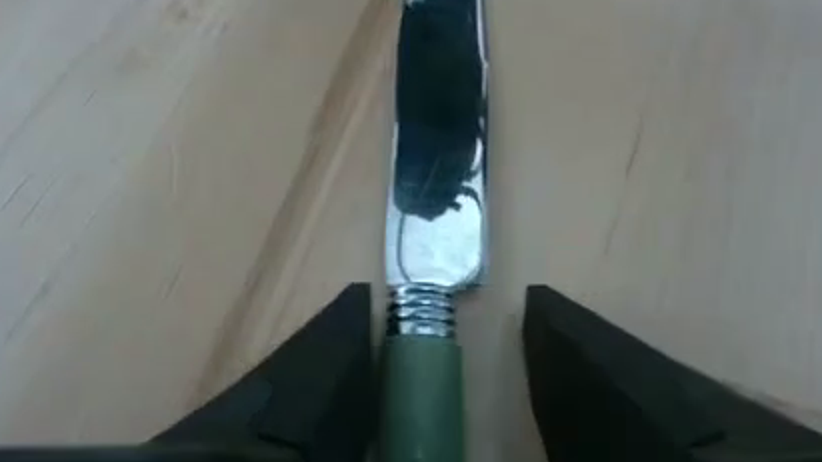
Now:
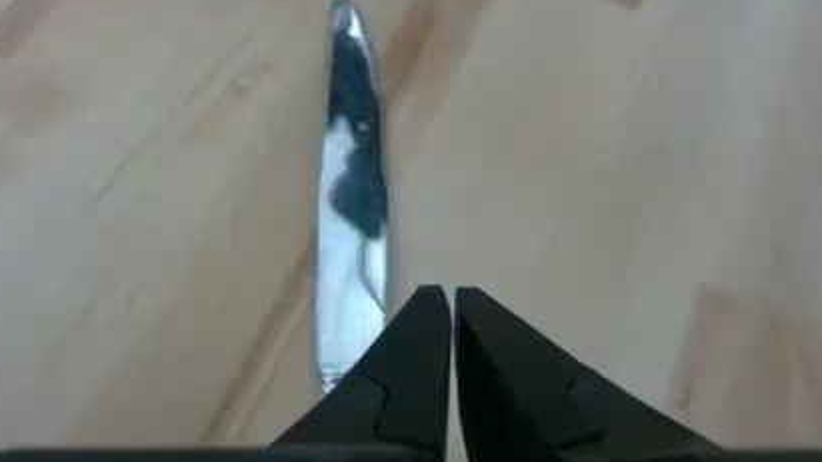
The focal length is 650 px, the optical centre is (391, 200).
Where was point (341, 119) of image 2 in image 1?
moved
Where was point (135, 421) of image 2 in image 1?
[63, 387]
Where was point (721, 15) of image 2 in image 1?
out of view
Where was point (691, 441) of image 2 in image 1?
on the gripper
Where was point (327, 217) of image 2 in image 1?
moved
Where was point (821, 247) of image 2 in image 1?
out of view
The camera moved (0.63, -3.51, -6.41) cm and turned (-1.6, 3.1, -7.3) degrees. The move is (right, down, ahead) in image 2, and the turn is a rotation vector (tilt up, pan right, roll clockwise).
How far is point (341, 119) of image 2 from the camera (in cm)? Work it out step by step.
Match in image 1: it moved, so can't triangulate
Estimated depth: about 18.7 cm
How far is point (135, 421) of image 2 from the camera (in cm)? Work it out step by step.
Match in image 1: (63, 387)
Lens distortion: small
Without the rotation = (63, 387) rotated by (1.6, -3.1, 7.3) degrees = (-1, 327)
Shift in x = -1 - 135 = -136 px
Pixels from centre = -1 - 391 = -392 px
Depth = (focal length * move right - pixels from centre * move ahead) / shift = (650 * 0.63 - (-392) * (-6.41)) / (-136) = (409.5 - 2512.72) / (-136) = -2103.22 / (-136) = 15.5 cm
